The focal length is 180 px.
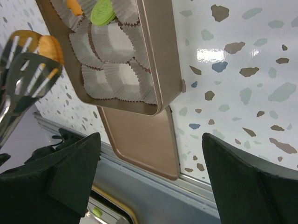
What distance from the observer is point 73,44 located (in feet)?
1.007

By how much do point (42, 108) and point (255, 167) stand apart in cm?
73.9

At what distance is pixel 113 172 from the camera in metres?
0.564

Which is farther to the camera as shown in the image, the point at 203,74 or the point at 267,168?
the point at 203,74

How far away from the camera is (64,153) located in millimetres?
97

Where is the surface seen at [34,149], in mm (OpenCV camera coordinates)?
(-503, 145, 770)

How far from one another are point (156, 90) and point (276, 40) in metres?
0.127

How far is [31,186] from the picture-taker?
0.064m

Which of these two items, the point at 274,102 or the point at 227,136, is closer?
the point at 274,102

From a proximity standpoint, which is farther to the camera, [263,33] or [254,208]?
[263,33]

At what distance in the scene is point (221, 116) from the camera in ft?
0.816

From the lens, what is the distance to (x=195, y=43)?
0.217m

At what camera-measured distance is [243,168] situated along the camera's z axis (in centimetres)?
8.1

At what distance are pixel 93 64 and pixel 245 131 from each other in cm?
25.6

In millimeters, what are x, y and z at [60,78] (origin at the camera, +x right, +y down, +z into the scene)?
(-233, -92, 458)

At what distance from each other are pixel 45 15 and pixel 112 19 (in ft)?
0.379

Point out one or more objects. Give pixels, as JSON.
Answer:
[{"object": "orange cookie", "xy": [73, 5]}]

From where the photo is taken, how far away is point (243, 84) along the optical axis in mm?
210
